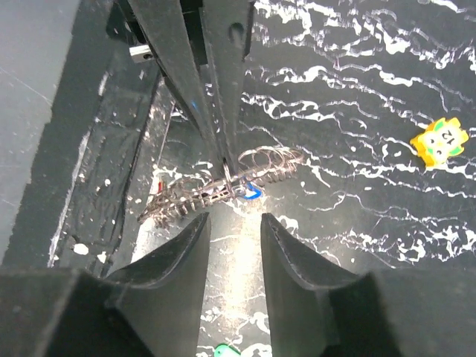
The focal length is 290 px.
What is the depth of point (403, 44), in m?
0.43
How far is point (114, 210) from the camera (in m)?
0.38
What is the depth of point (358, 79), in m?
0.42
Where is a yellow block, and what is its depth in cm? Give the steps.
Location: (439, 141)
Edges: (418, 156), (461, 127)
Apparent span = √((461 − 418)² + (156 − 127)²) = 52 px
Actual span ≈ 7.0 cm
Distance from the camera = focal length × actual span / apparent span = 290 × 7.0 / 52 = 39.0 cm
